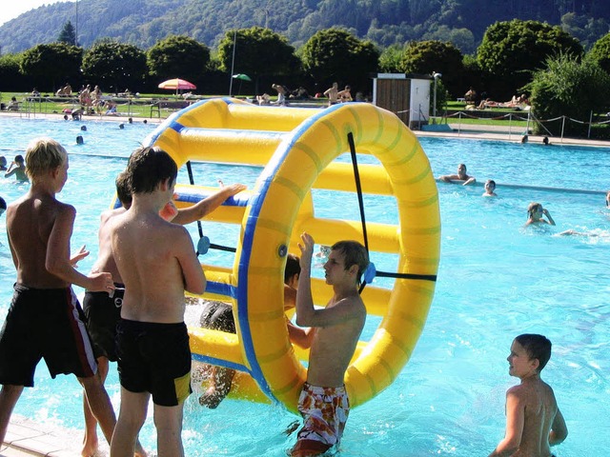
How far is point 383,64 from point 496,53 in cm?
775

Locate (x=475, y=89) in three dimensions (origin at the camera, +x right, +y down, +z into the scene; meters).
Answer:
(10.46, -8.53, 45.09)

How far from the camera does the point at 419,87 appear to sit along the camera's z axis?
2566cm

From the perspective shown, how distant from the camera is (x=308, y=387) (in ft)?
11.8

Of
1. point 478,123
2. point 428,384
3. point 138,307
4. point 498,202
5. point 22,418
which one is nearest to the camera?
point 138,307

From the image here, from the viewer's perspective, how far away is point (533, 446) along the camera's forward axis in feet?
10.2

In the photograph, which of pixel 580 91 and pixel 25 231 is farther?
pixel 580 91

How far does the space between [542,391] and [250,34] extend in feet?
173

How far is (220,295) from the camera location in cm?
357

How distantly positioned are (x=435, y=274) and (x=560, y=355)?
1.91 meters

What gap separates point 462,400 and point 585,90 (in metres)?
20.0

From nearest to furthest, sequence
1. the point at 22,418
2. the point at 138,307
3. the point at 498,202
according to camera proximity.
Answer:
the point at 138,307
the point at 22,418
the point at 498,202

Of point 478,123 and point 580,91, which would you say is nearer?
point 580,91

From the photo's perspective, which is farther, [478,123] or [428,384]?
[478,123]

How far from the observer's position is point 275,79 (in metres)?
52.7

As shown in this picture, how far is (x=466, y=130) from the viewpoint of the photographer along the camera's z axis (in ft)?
79.0

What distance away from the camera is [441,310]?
274 inches

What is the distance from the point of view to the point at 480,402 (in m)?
4.96

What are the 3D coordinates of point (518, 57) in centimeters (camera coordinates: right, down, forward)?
(1269, -1014, 4347)

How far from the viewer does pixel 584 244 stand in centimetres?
973

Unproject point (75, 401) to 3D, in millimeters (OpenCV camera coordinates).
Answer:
(-1470, 1110, 4703)

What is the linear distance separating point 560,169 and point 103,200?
10132 mm

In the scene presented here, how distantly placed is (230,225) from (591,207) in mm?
6183
